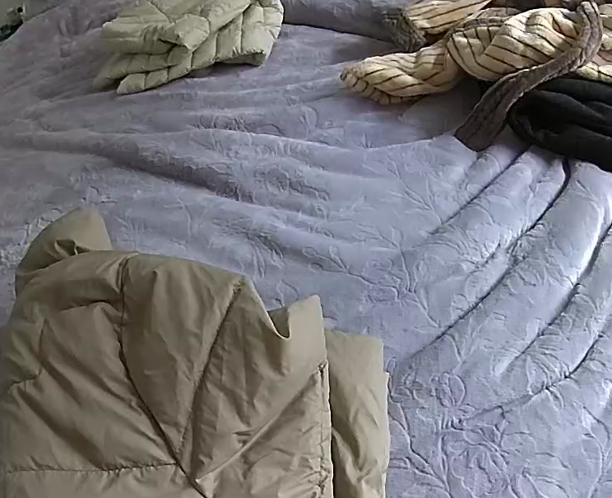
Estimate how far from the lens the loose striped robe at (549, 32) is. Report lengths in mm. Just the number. 426
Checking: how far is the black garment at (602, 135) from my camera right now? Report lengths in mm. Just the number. 434
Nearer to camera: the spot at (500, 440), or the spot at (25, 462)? spot at (25, 462)
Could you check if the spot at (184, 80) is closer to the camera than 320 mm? nope
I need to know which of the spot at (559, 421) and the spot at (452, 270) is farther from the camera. spot at (452, 270)
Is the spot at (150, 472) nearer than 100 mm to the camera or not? nope
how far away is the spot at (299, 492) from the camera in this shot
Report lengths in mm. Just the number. 240
